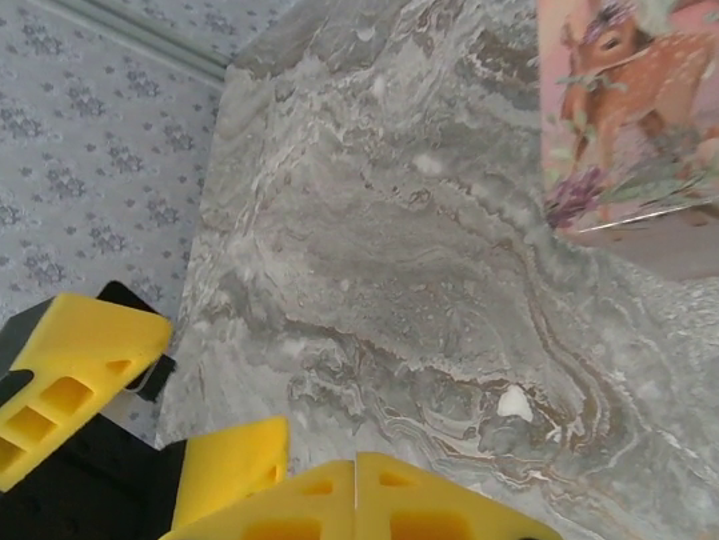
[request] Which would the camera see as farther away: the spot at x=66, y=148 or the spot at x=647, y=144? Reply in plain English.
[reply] The spot at x=66, y=148 lies farther out.
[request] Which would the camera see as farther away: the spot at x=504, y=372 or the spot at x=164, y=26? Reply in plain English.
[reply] The spot at x=164, y=26 lies farther out.
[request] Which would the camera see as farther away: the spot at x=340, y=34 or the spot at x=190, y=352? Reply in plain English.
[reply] The spot at x=190, y=352 lies farther out.
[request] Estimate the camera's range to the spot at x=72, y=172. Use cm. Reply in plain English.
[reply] Its depth is about 68.2 centimeters.
